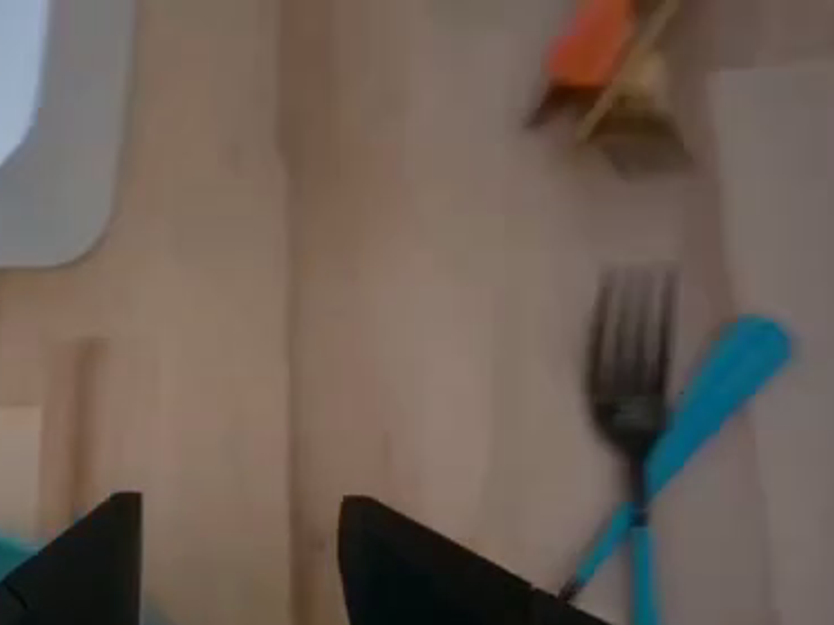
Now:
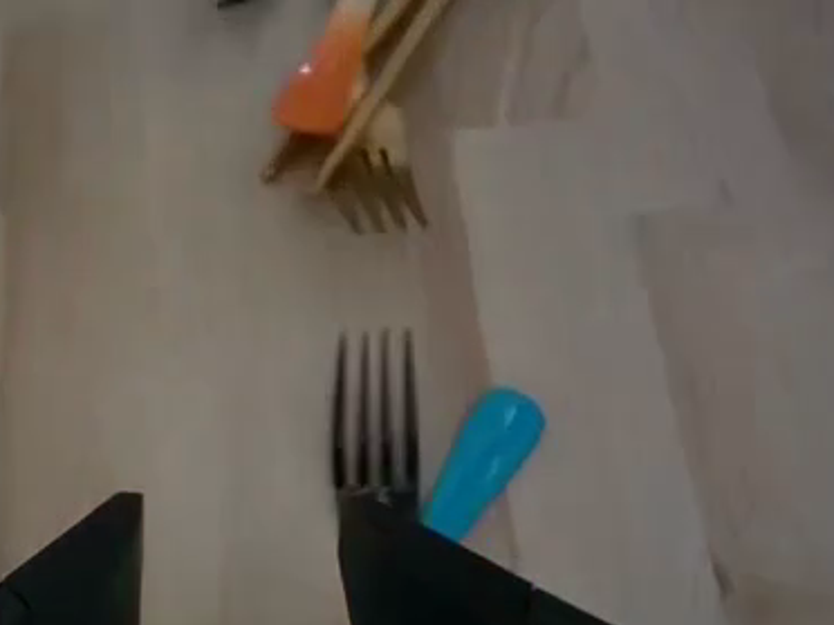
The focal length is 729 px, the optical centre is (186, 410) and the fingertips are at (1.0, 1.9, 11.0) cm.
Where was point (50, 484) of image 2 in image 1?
[335, 391]
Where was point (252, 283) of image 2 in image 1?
[516, 223]
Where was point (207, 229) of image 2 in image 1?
[473, 174]
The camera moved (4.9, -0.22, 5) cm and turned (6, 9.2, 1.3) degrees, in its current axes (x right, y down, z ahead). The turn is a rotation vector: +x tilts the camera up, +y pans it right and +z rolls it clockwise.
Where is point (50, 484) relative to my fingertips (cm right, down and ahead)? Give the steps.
In image 1: (335, 391)
Lens distortion: small
Without the rotation = (335, 391) rotated by (-6, -9.2, -1.3) degrees = (216, 465)
Disparity in x = 216 - 50 = 166 px
Pixels from centre = 216 - 186 = 30 px
Depth = (focal length · move right - pixels from centre · move ahead) / disparity = (729 · 4.9 - 30 · 5) / 166 = (3572.1 - 150) / 166 = 3422.1 / 166 = 20.6 cm
Right of the camera = (x - centre x) · depth / focal length = (50 - 186) · 20.6 / 729 = -3.8 cm
Down from the camera = (y - centre y) · depth / focal length = (484 - 410) · 20.6 / 729 = 2.1 cm
Offset = (right, down, depth) - fingertips = (-3.8, 2.1, 20.6) - (1.0, 1.9, 11.0) = (-4.8, 0.2, 9.6) cm
Between the fingers? no
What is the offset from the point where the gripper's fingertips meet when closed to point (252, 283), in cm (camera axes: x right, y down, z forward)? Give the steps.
In image 1: (516, 223)
Lens distortion: small
Without the rotation = (516, 223) rotated by (-6, -9.2, -1.3) degrees = (375, 305)
Disparity in x = 375 - 252 = 123 px
Pixels from centre = 375 - 186 = 189 px
Depth = (focal length · move right - pixels from centre · move ahead) / disparity = (729 · 4.9 - 189 · 5) / 123 = (3572.1 - 945) / 123 = 2627.1 / 123 = 21.4 cm
Right of the camera = (x - centre x) · depth / focal length = (252 - 186) · 21.4 / 729 = 1.9 cm
Down from the camera = (y - centre y) · depth / focal length = (283 - 410) · 21.4 / 729 = -3.7 cm
Offset = (right, down, depth) - fingertips = (1.9, -3.7, 21.4) - (1.0, 1.9, 11.0) = (0.9, -5.6, 10.4) cm
Between the fingers? no
